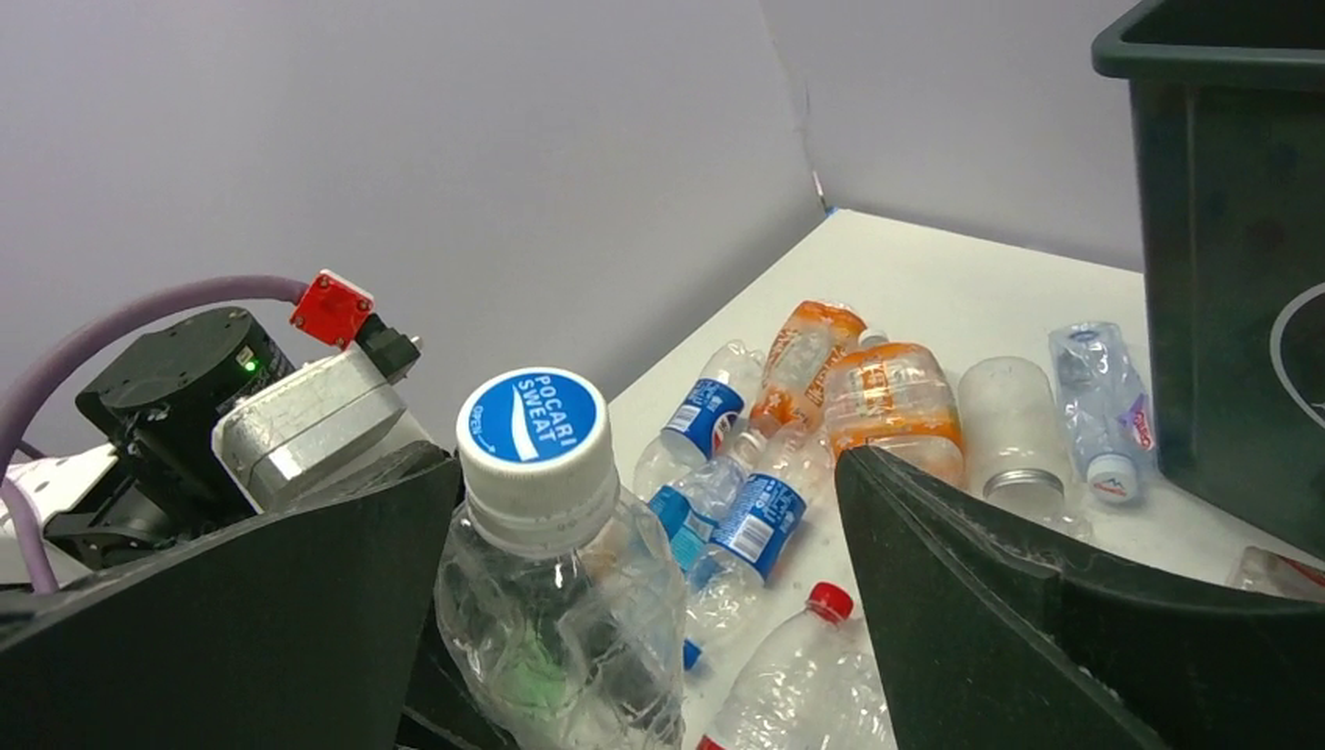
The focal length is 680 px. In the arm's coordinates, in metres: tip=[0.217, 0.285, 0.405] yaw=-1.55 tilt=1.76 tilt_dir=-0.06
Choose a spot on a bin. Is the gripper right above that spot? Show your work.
Bin: pixel (1221, 58)
Going straight down, the gripper lands at: (643, 457)
Error right in the picture ≈ 0.230 m
Error up in the picture ≈ 0.189 m
Picture right, in the arm's axes = (cos(yaw), sin(yaw)) = (cos(-1.55), sin(-1.55)) = (0.021, -1.000)
Picture up, in the arm's axes = (-sin(yaw), cos(yaw)) = (1.000, 0.021)
Move = error right × picture right + error up × picture up = 0.230 × (0.021, -1.000) + 0.189 × (1.000, 0.021) = (0.194, -0.226) m
Goal = tip + move = (0.217, 0.285) + (0.194, -0.226) = (0.411, 0.059) m
Length of the move = √(0.194² + (-0.226)²) = 0.298 m
Lined up (within 0.02 m)? 0.298 ≥ 0.02, so no
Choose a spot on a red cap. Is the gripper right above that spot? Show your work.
Red cap: pixel (830, 602)
Going straight down, the gripper lands at: (643, 457)
Error right in the picture ≈ -0.012 m (measured parallel to the ground, though from here the point appears right of the landing spot)
Error up in the picture ≈ 0.180 m (measured parallel to the ground, though from here the point appears below the landing spot)
Picture right, in the arm's axes = (cos(yaw), sin(yaw)) = (cos(-1.55), sin(-1.55)) = (0.021, -1.000)
Picture up, in the arm's axes = (-sin(yaw), cos(yaw)) = (1.000, 0.021)
Move = error right × picture right + error up × picture up = -0.012 × (0.021, -1.000) + 0.180 × (1.000, 0.021) = (0.180, 0.016) m
Goal = tip + move = (0.217, 0.285) + (0.180, 0.016) = (0.397, 0.301) m
Length of the move = √(0.180² + 0.016²) = 0.181 m
Lined up (within 0.02 m)? 0.181 ≥ 0.02, so no
